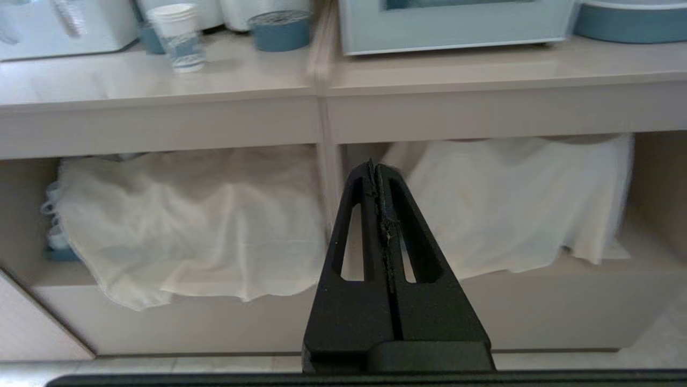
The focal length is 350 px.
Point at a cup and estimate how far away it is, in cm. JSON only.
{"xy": [177, 37], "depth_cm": 58.2}
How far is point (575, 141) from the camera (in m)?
0.712
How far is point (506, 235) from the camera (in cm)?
81.1
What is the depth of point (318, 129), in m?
0.589
